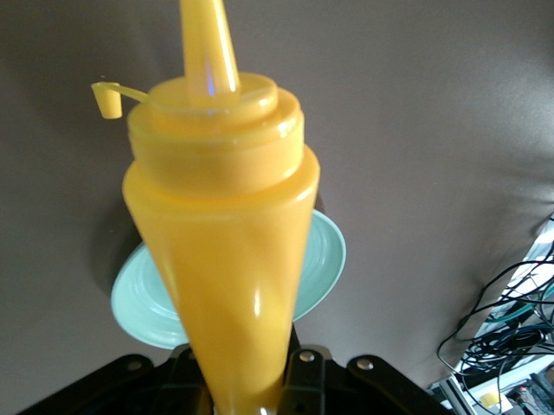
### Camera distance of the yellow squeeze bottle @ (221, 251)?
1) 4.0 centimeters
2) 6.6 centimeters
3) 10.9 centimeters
2

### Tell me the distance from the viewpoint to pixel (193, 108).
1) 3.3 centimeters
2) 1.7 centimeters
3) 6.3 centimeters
3

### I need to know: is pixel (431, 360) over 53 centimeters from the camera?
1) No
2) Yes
2

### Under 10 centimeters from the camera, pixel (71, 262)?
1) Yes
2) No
2

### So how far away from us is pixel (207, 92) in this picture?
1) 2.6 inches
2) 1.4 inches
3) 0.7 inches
1

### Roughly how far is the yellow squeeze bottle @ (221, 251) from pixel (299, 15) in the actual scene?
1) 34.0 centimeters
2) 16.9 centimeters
2

